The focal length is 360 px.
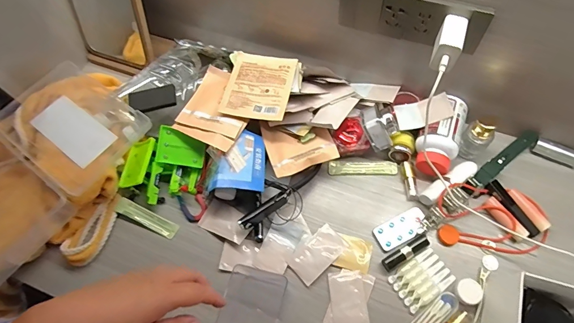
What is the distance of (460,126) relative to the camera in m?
0.576

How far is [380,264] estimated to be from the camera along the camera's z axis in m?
0.544

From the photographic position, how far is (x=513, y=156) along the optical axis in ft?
1.967

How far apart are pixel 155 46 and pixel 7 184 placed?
35.4 centimetres

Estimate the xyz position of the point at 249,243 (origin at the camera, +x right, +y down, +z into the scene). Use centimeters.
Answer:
(-5.7, 12.6, 57.1)

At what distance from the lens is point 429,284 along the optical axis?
1.714 feet

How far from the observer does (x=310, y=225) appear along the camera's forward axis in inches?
23.20

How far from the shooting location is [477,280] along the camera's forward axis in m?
0.521

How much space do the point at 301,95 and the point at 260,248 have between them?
257 mm

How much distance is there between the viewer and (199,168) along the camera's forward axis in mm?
607

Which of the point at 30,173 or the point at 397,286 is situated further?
the point at 30,173

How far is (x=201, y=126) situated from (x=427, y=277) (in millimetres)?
413

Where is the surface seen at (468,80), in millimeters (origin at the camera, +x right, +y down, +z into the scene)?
(304, -135, 591)

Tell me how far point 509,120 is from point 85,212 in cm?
70.9

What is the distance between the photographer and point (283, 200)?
1.866ft

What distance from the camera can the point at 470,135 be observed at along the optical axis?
578 mm

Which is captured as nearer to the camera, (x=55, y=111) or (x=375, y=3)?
(x=375, y=3)

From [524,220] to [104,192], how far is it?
654 mm

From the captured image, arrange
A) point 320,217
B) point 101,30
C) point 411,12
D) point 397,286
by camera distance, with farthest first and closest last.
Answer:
point 101,30 > point 320,217 > point 397,286 > point 411,12

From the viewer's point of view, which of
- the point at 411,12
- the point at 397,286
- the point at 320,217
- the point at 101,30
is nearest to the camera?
the point at 411,12

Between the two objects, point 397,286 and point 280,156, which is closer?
point 397,286

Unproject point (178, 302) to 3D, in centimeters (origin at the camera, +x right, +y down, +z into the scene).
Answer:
(-10.6, 13.9, 36.9)

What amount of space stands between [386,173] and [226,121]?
0.908 feet
